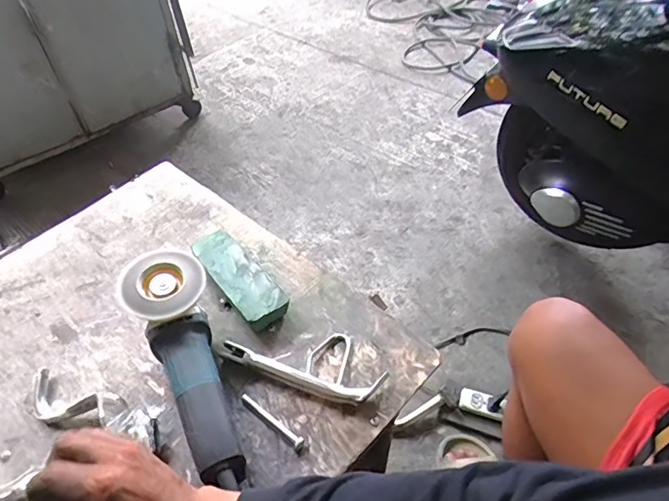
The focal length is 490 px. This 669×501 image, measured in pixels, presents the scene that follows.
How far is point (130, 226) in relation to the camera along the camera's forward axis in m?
0.801

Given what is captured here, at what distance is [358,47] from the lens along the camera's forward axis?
229.2 cm

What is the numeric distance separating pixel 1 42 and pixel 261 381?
1309 millimetres

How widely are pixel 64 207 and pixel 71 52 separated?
46.0 cm

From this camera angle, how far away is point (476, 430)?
3.280 feet

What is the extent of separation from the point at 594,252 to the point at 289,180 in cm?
89.7

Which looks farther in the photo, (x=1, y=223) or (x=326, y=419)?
(x=1, y=223)

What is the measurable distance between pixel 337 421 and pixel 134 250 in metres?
0.420

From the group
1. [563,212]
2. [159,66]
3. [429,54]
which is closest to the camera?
[563,212]

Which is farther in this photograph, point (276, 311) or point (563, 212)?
point (563, 212)

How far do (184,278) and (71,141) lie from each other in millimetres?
1229

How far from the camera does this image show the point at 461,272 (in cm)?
130.3

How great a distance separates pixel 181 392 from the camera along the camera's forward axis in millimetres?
540

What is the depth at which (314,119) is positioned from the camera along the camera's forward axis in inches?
72.23

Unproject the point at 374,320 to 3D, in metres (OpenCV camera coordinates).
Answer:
(0.054, 0.096, 0.672)

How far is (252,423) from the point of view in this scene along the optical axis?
57.6cm

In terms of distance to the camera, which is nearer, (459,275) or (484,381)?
(484,381)

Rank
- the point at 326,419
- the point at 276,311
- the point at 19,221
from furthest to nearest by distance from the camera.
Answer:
the point at 19,221
the point at 276,311
the point at 326,419

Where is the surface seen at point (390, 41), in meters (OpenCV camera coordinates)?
(0.265, -1.003, 2.366)

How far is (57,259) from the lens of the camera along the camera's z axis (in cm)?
75.7

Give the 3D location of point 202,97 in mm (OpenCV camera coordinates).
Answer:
(-533, -617, 1967)

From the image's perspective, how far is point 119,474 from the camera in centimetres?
38.7

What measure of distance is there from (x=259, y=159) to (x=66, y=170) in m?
0.651
